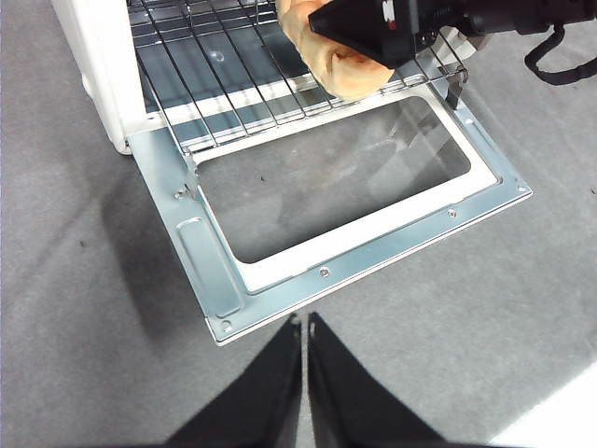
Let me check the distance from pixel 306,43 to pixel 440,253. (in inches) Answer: Best guess: 8.1 in.
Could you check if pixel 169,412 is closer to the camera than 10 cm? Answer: no
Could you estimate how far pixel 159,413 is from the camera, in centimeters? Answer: The camera is 27.3 cm from pixel 159,413.
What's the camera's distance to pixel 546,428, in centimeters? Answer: Roughly 32.3 cm.
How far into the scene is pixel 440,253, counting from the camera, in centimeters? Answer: The depth is 37.0 cm.
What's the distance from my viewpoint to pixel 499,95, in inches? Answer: It's roughly 18.6 in from the lens.
